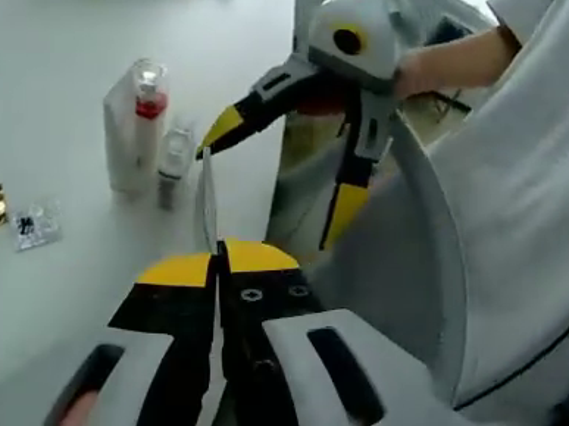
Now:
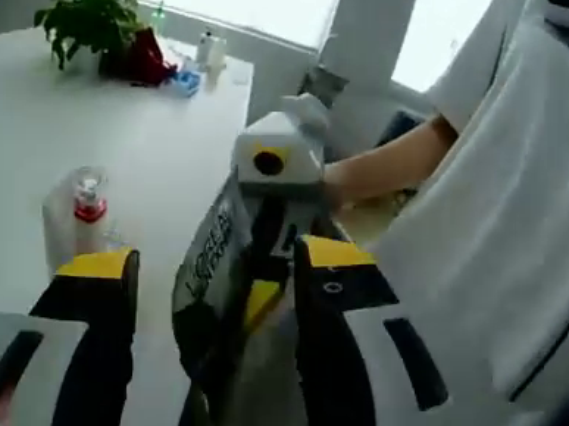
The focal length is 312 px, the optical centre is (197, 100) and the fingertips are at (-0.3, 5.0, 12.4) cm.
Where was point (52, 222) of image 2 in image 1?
[113, 122]
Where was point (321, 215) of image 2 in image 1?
[394, 108]
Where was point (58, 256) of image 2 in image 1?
[119, 157]
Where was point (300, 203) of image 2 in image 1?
[372, 94]
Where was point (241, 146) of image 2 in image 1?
[320, 20]
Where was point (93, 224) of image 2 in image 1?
[155, 119]
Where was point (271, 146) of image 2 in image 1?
[351, 23]
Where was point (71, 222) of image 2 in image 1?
[133, 121]
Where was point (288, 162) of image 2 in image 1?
[367, 43]
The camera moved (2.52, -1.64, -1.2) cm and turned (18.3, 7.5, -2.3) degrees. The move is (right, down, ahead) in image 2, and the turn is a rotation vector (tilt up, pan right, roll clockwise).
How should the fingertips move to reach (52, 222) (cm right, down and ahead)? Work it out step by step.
Same point in image 1: (113, 122)
Lens distortion: too large to triangulate
Depth ≈ 25.9 cm
Right of the camera ≈ -13.9 cm
Down from the camera ≈ 11.7 cm
Offset = (right, down, depth) - fingertips = (-13.9, 11.7, 25.9) - (-0.3, 5.0, 12.4) = (-13.6, 6.7, 13.5) cm
Is that point where the fingertips would close? no
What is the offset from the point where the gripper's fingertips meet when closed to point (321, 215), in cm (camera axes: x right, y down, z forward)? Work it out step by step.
Same point in image 1: (394, 108)
Lens distortion: too large to triangulate
Depth ≈ 23.7 cm
Right of the camera ≈ 10.5 cm
Down from the camera ≈ 9.8 cm
Offset = (right, down, depth) - fingertips = (10.5, 9.8, 23.7) - (-0.3, 5.0, 12.4) = (10.8, 4.8, 11.3) cm
Is that point where the fingertips would close? no
